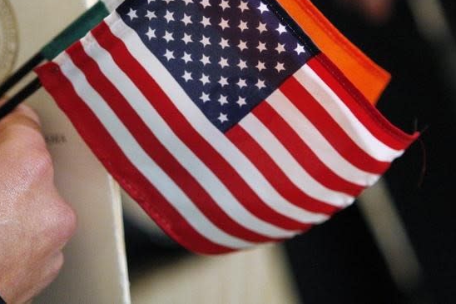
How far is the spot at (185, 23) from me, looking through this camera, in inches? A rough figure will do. The camera is 17 in from the spot at (185, 23).
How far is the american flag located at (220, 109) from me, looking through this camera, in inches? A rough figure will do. The camera is 17 in from the american flag located at (220, 109).
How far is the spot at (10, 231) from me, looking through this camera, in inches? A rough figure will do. The camera is 16 in from the spot at (10, 231).
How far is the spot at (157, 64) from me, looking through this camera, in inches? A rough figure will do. The camera is 17 in from the spot at (157, 64).
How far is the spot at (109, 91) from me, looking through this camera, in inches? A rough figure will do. The camera is 18 in from the spot at (109, 91).
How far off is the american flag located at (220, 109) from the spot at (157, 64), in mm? Estimated: 34 mm.
